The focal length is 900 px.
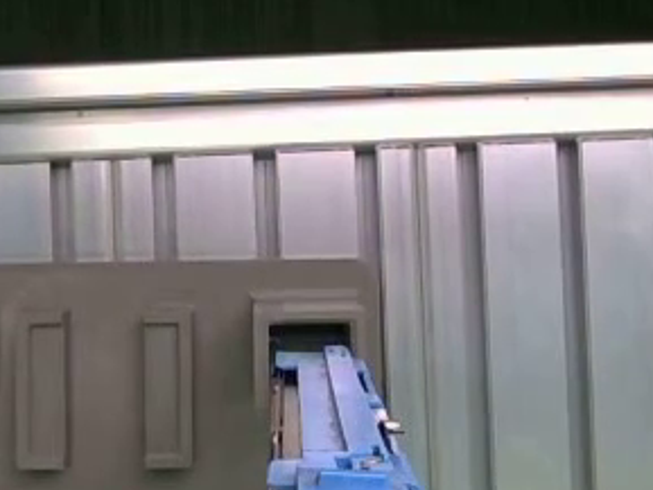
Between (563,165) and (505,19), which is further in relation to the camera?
(505,19)

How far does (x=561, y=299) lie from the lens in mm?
359

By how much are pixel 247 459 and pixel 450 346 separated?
0.090 meters

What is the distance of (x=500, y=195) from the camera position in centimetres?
35.5

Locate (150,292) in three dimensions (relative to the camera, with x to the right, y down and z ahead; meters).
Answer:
(-0.067, 0.018, 0.338)

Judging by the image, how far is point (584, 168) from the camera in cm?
35.7

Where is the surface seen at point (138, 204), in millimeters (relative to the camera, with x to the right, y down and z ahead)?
(-73, -16, 345)

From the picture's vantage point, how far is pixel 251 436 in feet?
1.130

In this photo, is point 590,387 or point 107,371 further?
point 590,387

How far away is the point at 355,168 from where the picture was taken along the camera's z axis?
1.155 ft

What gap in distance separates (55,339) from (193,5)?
0.886m

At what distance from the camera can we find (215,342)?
341 mm

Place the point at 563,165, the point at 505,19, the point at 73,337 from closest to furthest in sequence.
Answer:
the point at 73,337 → the point at 563,165 → the point at 505,19

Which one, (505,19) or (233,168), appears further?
(505,19)

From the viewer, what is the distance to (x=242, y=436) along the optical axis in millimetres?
344

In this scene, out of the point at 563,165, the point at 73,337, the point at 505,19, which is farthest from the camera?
the point at 505,19

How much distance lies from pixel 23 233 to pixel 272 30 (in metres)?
0.856

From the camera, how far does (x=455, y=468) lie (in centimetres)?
36.0

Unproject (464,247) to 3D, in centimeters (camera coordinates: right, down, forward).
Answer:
(5.4, 0.0, 35.6)

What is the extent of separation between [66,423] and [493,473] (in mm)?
165

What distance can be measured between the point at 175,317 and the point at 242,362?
3.2 centimetres

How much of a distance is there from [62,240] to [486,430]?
182 millimetres

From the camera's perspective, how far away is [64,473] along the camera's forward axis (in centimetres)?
34.0
